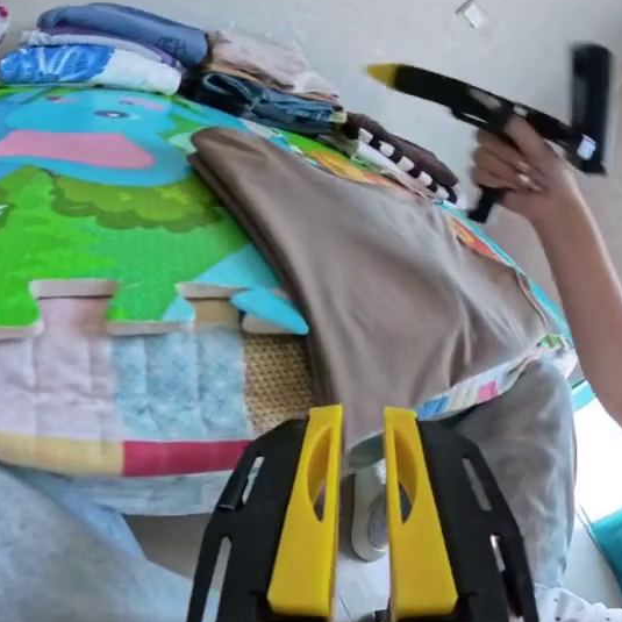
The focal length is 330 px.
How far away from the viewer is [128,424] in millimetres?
155

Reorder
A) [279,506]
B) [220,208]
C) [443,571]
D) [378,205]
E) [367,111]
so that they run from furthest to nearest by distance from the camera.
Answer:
[367,111] → [378,205] → [220,208] → [279,506] → [443,571]

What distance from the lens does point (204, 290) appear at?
0.210 m

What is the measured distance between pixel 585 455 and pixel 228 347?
232.4 centimetres

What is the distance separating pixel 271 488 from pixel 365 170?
868 mm

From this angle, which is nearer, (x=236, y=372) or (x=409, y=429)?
(x=409, y=429)

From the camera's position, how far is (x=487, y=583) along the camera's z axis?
44 mm

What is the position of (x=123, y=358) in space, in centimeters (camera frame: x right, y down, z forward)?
(-10.7, 2.1, 17.3)

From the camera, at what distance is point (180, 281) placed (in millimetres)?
198

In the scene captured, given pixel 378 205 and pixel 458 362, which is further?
pixel 378 205

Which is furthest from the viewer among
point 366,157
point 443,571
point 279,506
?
point 366,157

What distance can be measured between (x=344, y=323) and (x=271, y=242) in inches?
3.24

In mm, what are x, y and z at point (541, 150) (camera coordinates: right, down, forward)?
(196, -163, 243)

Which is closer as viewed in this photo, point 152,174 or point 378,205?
point 152,174

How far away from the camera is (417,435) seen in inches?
3.66

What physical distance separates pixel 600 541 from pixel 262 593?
249.2cm

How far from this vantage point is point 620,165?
125.4 centimetres

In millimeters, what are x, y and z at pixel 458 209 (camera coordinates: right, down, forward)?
(459, -353, 1002)

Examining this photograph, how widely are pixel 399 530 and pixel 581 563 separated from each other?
2.158 m

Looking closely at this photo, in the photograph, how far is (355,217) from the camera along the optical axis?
1.160ft

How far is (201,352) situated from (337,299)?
107mm

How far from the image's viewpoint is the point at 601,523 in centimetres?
117.9

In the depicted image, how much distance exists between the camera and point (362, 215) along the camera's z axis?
366 mm
